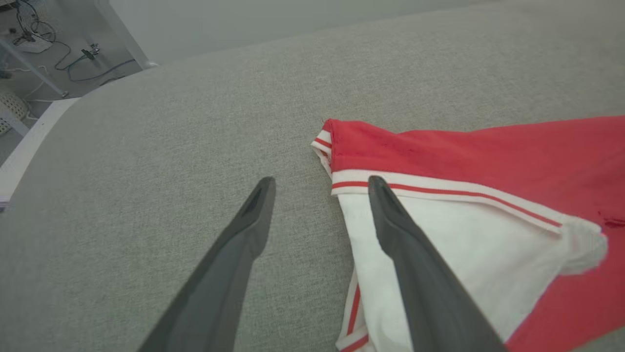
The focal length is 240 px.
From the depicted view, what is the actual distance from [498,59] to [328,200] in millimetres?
250

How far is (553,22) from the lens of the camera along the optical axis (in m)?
0.299

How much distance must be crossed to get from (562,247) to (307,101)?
0.222 meters

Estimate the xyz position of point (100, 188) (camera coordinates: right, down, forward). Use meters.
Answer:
(-0.199, 0.019, 0.216)

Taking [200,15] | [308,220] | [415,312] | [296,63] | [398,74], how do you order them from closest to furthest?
[415,312] → [308,220] → [398,74] → [296,63] → [200,15]

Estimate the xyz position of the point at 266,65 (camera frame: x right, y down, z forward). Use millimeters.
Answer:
(-57, -127, 293)

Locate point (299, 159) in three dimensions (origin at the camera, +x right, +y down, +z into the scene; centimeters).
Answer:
(-1.1, -0.7, 20.6)

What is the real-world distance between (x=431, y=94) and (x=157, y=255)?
0.910ft

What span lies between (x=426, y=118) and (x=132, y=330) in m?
0.279

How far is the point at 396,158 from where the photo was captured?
17.7 centimetres

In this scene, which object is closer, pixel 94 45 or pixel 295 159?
pixel 295 159

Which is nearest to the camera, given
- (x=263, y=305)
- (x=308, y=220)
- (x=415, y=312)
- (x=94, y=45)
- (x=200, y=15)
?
(x=415, y=312)

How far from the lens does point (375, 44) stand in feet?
0.969

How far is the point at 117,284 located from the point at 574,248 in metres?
0.304

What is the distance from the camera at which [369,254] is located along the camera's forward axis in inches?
5.72

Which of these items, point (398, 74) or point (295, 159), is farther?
point (398, 74)

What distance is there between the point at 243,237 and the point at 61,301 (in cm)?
20.4

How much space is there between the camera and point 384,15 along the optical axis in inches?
21.32

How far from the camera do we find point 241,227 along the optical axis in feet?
0.252

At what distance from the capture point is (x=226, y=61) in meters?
0.315

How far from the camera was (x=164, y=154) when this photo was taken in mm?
227

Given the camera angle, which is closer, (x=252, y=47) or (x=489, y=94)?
(x=489, y=94)

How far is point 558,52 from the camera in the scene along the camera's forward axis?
0.840 feet
